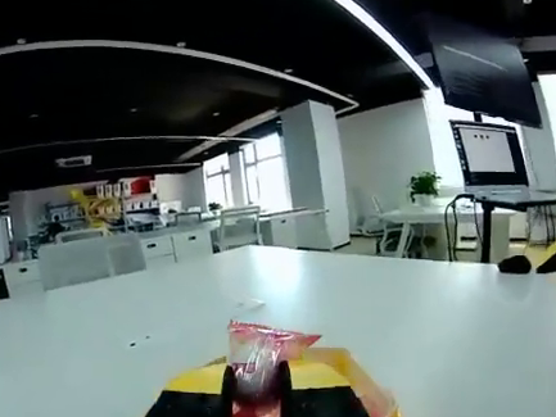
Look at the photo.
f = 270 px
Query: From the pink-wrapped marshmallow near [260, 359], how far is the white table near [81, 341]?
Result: 17.8 inches
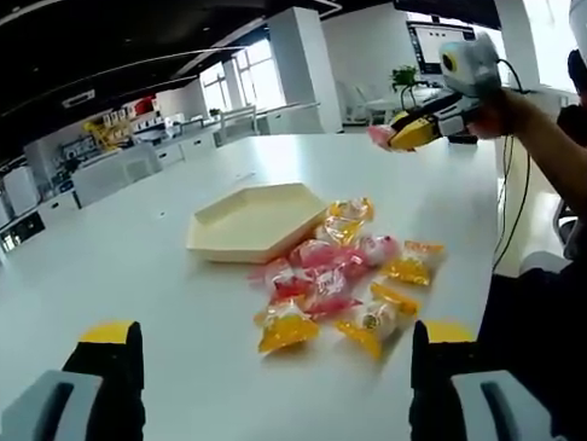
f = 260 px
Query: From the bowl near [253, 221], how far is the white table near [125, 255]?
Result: 9.7 inches
